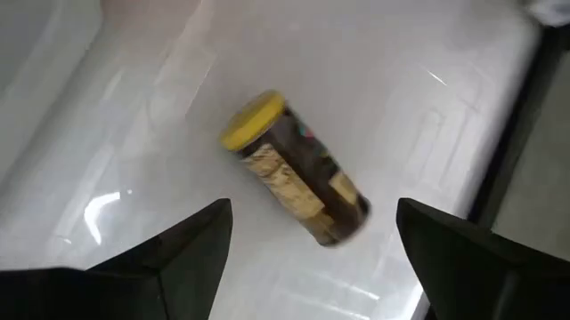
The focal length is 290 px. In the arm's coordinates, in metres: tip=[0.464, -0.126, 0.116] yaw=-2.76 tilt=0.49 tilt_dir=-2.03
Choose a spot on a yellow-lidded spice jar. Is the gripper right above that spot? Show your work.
Yellow-lidded spice jar: pixel (276, 146)
Where the gripper would land: (245, 180)
Gap right in the picture ≈ 0.004 m
Gap up in the picture ≈ 0.025 m
Picture right, in the arm's axes = (cos(yaw), sin(yaw)) = (cos(-2.76), sin(-2.76)) = (-0.928, -0.372)
Picture up, in the arm's axes = (-sin(yaw), cos(yaw)) = (0.372, -0.928)
Move = gap right × picture right + gap up × picture up = 0.004 × (-0.928, -0.372) + 0.025 × (0.372, -0.928) = (0.006, -0.025) m
Goal = tip + move = (0.464, -0.126) + (0.006, -0.025) = (0.470, -0.151) m
Distance to move = √(0.006² + (-0.025)²) = 0.026 m
Lined up (within 0.02 m)? 0.026 ≥ 0.02, so no
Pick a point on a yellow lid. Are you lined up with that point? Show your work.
Yellow lid: pixel (260, 112)
Where the gripper would land: (245, 180)
Gap right in the picture ≈ -0.005 m, after correcting for the viewing angle (in raw pixels, the point is right of the landing spot)
Gap up in the picture ≈ 0.044 m
Picture right, in the arm's axes = (cos(yaw), sin(yaw)) = (cos(-2.76), sin(-2.76)) = (-0.928, -0.372)
Picture up, in the arm's axes = (-sin(yaw), cos(yaw)) = (0.372, -0.928)
Move = gap right × picture right + gap up × picture up = -0.005 × (-0.928, -0.372) + 0.044 × (0.372, -0.928) = (0.021, -0.039) m
Goal = tip + move = (0.464, -0.126) + (0.021, -0.039) = (0.485, -0.165) m
Distance to move = √(0.021² + (-0.039)²) = 0.044 m
Lined up (within 0.02 m)? 0.044 ≥ 0.02, so no
